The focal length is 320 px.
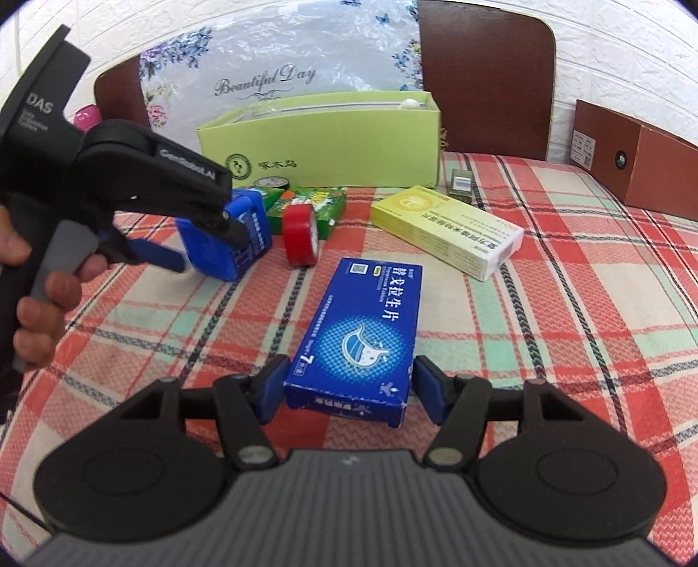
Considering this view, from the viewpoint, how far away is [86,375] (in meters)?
0.17

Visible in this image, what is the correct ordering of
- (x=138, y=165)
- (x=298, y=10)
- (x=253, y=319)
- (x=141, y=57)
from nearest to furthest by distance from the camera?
(x=138, y=165), (x=253, y=319), (x=298, y=10), (x=141, y=57)

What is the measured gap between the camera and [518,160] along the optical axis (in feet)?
1.30

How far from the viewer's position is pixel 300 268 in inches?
9.68

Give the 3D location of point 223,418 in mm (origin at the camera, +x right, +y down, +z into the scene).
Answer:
(-30, 32, 69)

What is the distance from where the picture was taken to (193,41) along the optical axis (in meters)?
0.37

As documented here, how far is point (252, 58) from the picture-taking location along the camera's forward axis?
393mm

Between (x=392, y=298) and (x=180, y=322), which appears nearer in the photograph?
(x=392, y=298)

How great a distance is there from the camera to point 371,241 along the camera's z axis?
0.27m

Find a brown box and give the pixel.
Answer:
(641,161)

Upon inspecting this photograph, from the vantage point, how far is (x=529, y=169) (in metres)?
0.37

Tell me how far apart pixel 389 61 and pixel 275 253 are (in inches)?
13.17

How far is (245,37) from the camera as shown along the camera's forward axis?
37.1 cm

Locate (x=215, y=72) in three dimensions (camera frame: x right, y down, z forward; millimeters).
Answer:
(-218, -341, 408)

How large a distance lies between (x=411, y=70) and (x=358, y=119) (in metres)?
0.18

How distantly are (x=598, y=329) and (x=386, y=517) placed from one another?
21.1cm

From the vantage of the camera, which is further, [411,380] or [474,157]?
[474,157]

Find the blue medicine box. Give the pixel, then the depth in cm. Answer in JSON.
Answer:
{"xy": [362, 331], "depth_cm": 13.7}

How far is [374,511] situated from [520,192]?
0.37 meters
